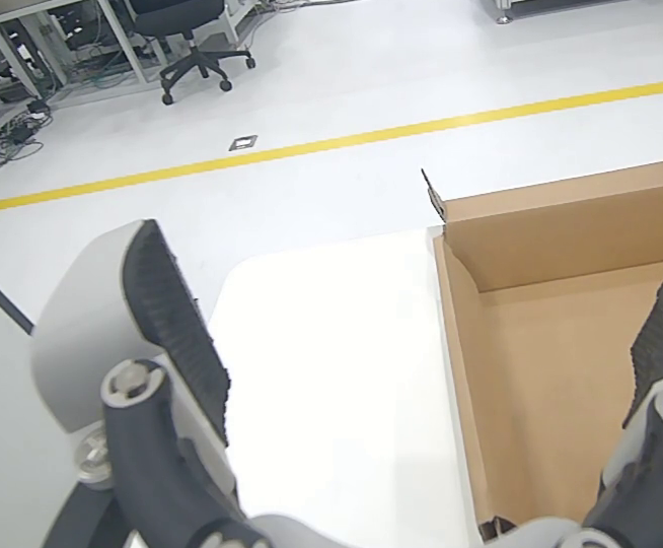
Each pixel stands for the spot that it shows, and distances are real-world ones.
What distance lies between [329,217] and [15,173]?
6.942 feet

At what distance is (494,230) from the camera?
0.375 meters

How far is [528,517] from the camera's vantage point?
0.796 ft

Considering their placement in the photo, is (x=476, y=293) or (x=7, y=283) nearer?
(x=476, y=293)

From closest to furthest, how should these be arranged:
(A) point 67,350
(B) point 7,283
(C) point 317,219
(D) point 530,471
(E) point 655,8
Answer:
(A) point 67,350 < (D) point 530,471 < (C) point 317,219 < (B) point 7,283 < (E) point 655,8

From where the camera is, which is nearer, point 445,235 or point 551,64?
point 445,235

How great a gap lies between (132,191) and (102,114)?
1.196m

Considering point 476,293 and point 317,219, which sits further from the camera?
point 317,219

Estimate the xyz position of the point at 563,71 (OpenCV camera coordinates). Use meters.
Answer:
(1.113, -0.983, 2.152)

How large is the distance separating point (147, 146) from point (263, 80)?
0.824m

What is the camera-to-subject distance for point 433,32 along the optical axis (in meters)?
2.916

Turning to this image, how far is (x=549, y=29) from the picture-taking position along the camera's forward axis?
2.528 meters

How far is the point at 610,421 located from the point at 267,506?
229 mm

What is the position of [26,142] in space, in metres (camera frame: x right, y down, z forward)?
(-1.899, -0.824, 3.247)

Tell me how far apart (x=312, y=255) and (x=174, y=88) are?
321.7cm

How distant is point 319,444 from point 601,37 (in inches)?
110.46

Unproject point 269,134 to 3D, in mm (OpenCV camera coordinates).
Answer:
(-309, -694, 2455)

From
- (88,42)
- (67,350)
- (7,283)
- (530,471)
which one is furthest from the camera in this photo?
(88,42)

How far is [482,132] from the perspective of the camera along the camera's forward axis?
1951 millimetres

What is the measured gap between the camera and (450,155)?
189.6cm

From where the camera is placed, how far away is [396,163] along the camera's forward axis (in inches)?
77.00

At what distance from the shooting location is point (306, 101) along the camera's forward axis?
2633mm

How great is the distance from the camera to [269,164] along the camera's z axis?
87.76 inches
